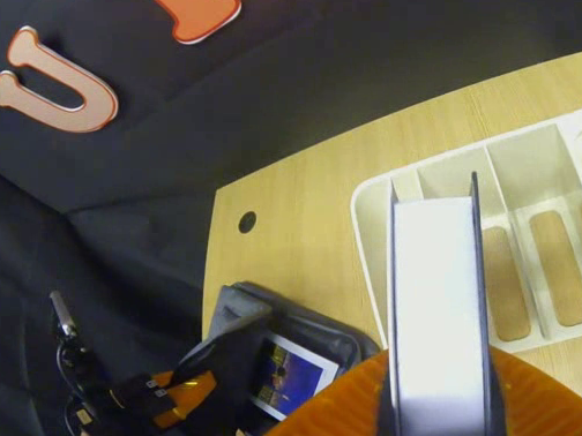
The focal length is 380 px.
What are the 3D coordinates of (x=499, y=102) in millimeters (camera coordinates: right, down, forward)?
(356, -239, 552)

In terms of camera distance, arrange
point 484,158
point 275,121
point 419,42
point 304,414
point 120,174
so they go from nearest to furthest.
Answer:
point 304,414 → point 484,158 → point 419,42 → point 275,121 → point 120,174

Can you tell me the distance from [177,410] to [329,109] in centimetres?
62.6

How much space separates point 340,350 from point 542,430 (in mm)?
486

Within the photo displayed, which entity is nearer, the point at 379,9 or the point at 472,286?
the point at 472,286

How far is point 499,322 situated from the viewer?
0.396 m

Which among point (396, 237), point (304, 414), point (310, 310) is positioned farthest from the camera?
point (310, 310)

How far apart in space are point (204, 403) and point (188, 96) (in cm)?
55.2

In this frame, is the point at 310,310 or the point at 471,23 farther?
the point at 310,310

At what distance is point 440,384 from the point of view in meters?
0.103

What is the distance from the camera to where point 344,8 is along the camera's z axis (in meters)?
0.447

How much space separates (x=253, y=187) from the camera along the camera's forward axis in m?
0.908

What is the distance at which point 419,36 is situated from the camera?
0.488m

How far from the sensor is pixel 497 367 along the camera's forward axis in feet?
0.349

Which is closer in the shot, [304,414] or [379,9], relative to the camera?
[304,414]

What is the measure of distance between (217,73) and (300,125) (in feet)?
0.751

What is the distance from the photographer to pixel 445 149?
584 mm

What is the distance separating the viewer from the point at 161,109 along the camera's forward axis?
66.3 centimetres

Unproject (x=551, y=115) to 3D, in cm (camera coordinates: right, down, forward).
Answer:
(40.7, -19.3, 46.9)

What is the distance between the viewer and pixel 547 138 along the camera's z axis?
311mm

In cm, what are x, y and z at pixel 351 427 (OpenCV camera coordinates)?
(1.1, 6.8, 9.1)

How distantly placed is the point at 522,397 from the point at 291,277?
613 mm

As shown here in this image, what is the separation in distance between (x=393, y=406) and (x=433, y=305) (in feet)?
0.135
